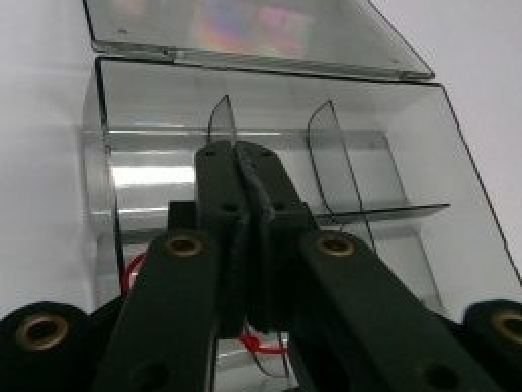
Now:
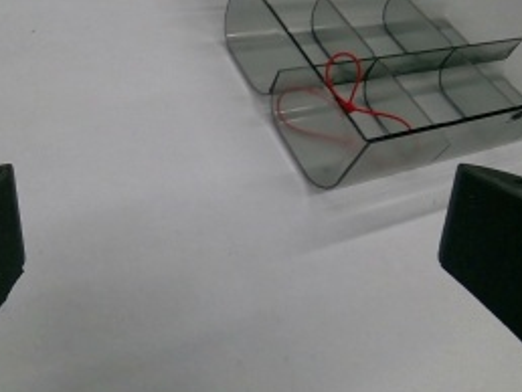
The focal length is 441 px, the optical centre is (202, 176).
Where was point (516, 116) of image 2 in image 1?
hidden
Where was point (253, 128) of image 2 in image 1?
[68, 280]
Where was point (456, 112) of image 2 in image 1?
hidden
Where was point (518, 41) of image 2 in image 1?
[445, 207]
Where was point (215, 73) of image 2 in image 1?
[48, 181]
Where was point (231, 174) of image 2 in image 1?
hidden
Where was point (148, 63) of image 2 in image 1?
out of view
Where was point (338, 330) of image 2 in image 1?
out of view
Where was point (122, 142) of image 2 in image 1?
out of view
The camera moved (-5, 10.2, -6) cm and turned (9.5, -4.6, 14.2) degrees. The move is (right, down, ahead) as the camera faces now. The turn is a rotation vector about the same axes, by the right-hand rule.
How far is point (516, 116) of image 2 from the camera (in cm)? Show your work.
Match in image 1: hidden, so can't triangulate
Depth: about 20.0 cm
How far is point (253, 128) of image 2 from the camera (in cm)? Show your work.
Match in image 1: (68, 280)
Lens distortion: small
Without the rotation = (68, 280) rotated by (-9.5, 4.6, -14.2) degrees = (138, 385)
Shift in y = 385 - 128 = 257 px
Pixels from centre = 385 - 176 = 209 px
Depth = (focal length * move down - pixels from centre * move ahead) / shift = (441 * 10.2 - 209 * (-6)) / 257 = (4498.2 - (-1254)) / 257 = 5752.2 / 257 = 22.4 cm
